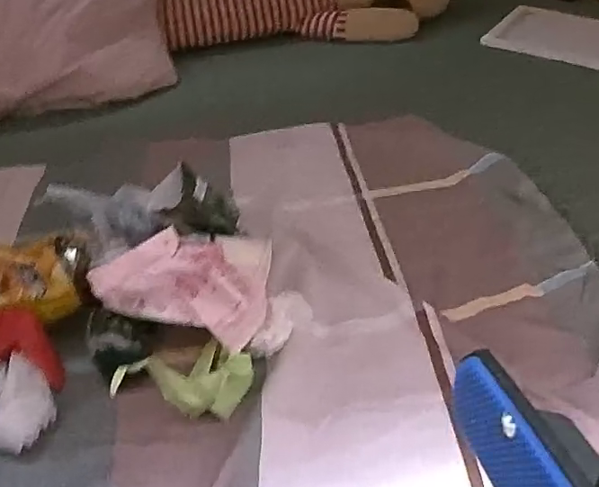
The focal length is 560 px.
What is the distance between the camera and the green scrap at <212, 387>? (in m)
0.407 m
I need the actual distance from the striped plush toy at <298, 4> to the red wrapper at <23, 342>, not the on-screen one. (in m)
0.958 m
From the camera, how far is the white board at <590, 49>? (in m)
1.045 m
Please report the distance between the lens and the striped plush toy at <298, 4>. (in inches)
44.3 in
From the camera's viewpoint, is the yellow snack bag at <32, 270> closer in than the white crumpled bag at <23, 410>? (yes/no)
no
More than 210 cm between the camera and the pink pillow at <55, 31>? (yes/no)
no
